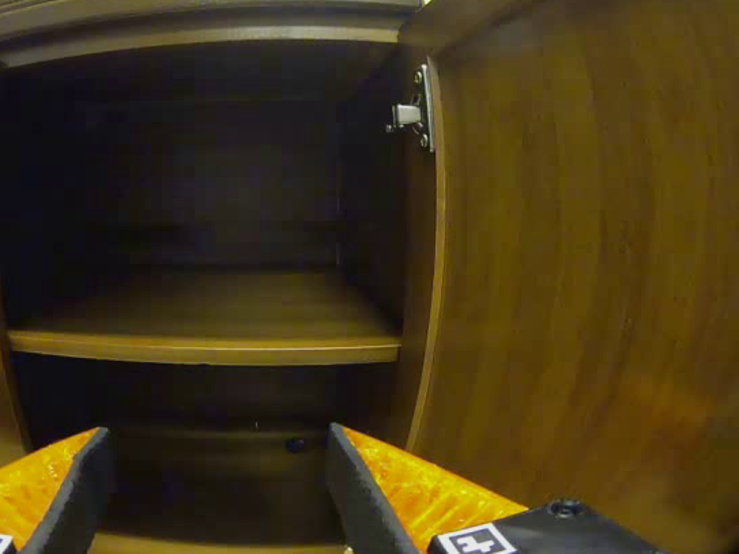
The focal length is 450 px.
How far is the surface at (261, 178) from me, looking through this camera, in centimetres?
54.1 centimetres

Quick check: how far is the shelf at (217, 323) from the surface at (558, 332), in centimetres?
23.6 centimetres

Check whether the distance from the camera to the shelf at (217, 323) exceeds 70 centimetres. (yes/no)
no

